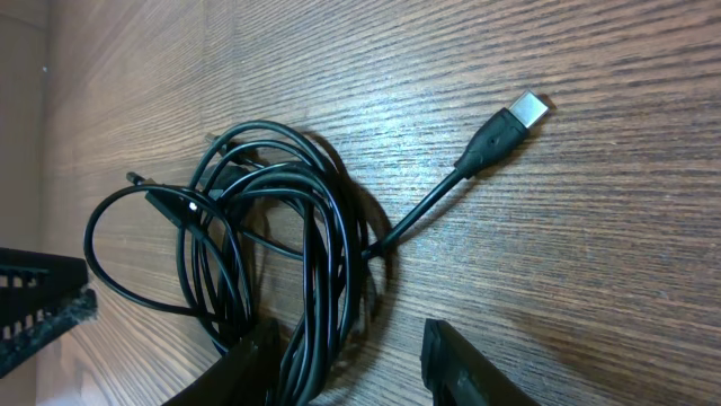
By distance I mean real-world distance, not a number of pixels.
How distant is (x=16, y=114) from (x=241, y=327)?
719 millimetres

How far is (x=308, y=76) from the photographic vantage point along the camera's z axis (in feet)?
0.541

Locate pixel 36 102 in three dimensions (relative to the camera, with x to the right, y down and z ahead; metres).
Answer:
(-0.564, -0.176, 0.637)

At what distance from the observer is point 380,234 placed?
0.446 ft

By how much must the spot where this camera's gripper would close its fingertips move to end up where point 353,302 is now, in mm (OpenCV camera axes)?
(-1, 1, 36)

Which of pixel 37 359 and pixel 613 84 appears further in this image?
pixel 37 359

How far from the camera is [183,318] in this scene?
0.806 feet

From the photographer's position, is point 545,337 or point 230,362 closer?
point 230,362

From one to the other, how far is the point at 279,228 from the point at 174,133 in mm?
142

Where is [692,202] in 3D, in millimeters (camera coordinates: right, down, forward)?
(73, 0, 79)

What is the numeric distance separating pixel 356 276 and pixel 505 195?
58 mm

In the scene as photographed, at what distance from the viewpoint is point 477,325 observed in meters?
0.110

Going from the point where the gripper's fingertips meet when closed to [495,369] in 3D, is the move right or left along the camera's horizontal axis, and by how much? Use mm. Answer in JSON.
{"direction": "right", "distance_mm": 26}

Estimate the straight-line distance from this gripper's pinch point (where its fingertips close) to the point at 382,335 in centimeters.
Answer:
4.3

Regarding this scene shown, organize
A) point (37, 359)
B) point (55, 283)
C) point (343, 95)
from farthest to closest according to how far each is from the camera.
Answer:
1. point (37, 359)
2. point (55, 283)
3. point (343, 95)

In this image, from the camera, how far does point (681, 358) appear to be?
0.080 m

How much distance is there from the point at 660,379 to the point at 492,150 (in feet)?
0.216

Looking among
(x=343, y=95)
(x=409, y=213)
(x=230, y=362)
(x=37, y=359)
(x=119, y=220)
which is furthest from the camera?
(x=37, y=359)

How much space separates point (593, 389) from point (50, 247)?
0.729 m

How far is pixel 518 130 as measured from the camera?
0.100 metres

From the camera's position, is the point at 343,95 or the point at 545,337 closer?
the point at 545,337

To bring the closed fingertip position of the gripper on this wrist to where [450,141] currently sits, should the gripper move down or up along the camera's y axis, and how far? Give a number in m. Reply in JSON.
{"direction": "up", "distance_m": 0.054}

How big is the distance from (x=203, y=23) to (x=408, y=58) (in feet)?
0.566

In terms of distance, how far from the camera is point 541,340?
0.099 m

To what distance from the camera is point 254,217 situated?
0.191m

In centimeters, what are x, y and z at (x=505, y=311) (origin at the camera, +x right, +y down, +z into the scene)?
(4.3, 3.2, 10.5)

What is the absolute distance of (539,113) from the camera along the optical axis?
9.9cm
